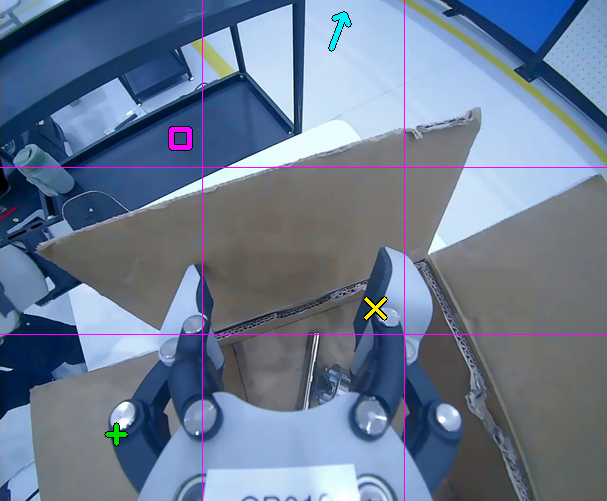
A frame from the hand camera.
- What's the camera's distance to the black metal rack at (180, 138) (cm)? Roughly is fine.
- 68 cm.
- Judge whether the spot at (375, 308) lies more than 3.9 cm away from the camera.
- Yep.
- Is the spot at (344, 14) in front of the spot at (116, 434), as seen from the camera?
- Nope.
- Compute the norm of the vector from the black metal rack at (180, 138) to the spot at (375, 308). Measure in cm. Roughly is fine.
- 80 cm.
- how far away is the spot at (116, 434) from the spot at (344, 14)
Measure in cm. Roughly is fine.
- 225 cm.
